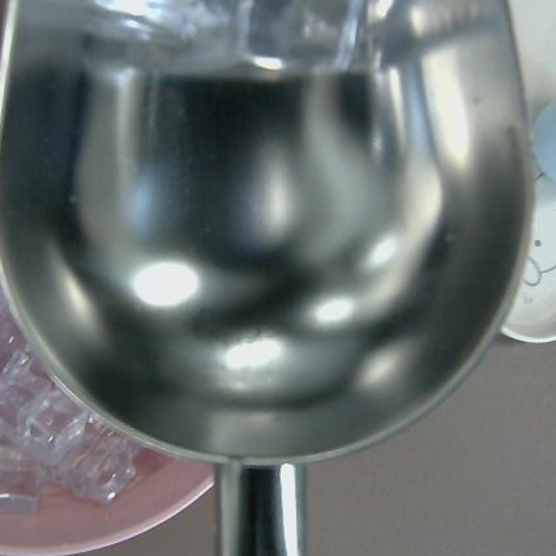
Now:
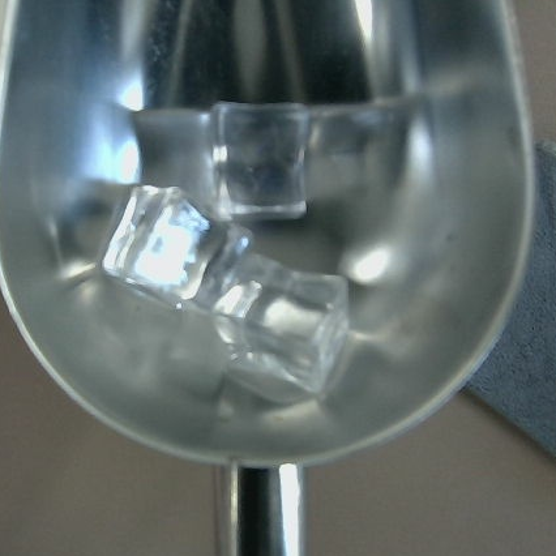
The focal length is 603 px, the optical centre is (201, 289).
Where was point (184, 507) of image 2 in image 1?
out of view
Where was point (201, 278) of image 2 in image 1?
out of view
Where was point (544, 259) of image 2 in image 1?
out of view
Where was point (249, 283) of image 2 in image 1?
out of view
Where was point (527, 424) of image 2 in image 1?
out of view
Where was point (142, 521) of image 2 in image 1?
out of view
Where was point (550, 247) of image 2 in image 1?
out of view
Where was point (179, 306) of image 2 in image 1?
out of view
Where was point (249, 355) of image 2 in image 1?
out of view
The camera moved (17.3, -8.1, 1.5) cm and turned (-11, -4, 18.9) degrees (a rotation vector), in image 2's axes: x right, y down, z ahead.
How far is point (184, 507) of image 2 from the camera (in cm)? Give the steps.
Same point in image 1: out of view, so can't triangulate
Depth by eye ~ 32.4 cm
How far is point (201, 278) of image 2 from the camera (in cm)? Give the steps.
Same point in image 1: out of view, so can't triangulate
Depth by eye ~ 18.0 cm
